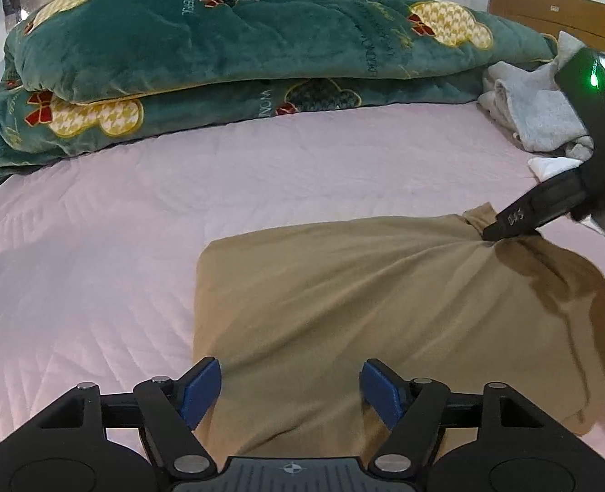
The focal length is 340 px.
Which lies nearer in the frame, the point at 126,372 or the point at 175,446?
the point at 175,446

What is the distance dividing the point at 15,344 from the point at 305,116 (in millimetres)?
604

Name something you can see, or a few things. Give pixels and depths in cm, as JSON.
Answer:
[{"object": "pink bed cover", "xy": [116, 250], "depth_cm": 31.4}]

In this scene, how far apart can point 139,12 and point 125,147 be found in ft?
0.95

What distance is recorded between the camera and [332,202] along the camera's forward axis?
365mm

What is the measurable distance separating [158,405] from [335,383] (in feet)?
0.30

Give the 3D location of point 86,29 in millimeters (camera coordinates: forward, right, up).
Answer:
(461, -406, 434)

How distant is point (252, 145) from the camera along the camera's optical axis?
0.52 metres

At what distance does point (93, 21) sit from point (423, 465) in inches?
30.60

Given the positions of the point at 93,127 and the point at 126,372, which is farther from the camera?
the point at 93,127

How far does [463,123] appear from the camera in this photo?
2.076ft

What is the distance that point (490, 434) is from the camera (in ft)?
0.20

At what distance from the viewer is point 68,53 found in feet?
1.47

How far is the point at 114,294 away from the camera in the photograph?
0.856ft

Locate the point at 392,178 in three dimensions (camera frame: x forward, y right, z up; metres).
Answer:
(0.414, 0.112, 0.085)

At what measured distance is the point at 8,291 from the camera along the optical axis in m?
0.27

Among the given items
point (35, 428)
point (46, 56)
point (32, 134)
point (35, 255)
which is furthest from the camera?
point (32, 134)

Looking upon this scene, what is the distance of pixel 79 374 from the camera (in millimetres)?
193
